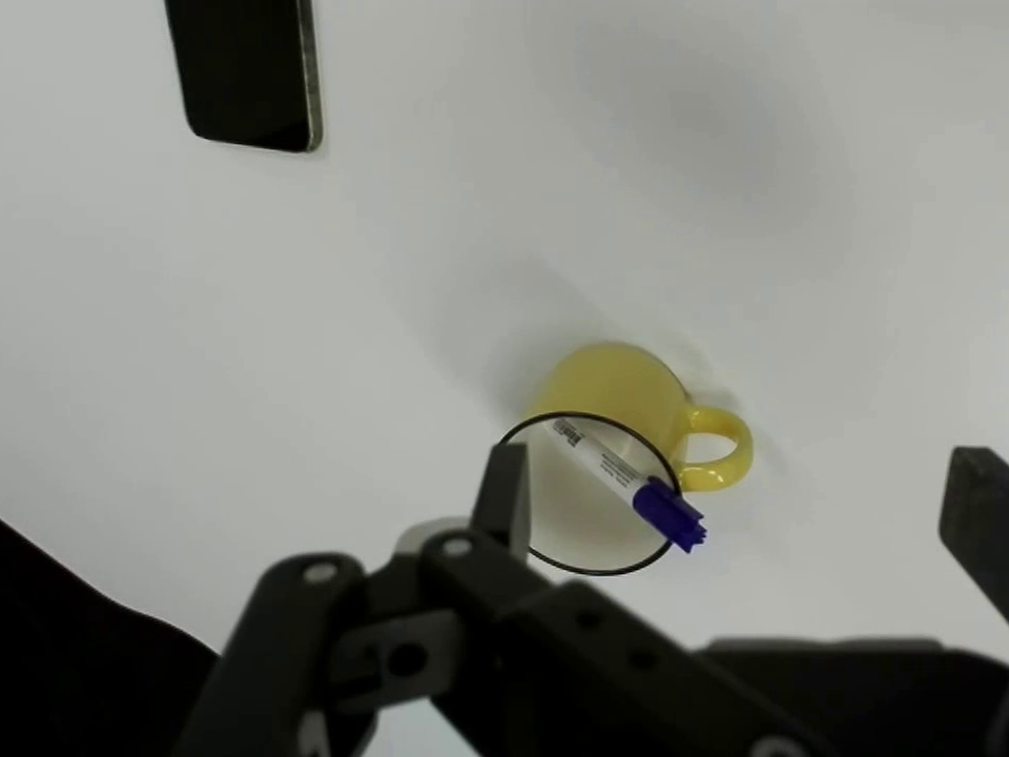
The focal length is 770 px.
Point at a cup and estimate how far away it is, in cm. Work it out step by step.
Location: (613, 387)
Opposite edges: (546, 561), (678, 380)
Span in the image = sqrt((678 - 546)**2 + (561 - 380)**2) = 224 px
True span ~ 11.9 cm
Distance = focal length * true span / span in the image = 770 * 11.9 / 224 = 40.9 cm
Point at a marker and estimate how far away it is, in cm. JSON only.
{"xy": [645, 492], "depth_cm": 36.9}
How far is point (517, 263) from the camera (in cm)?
41.6
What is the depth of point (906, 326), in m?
0.387
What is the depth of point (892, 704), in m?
0.087
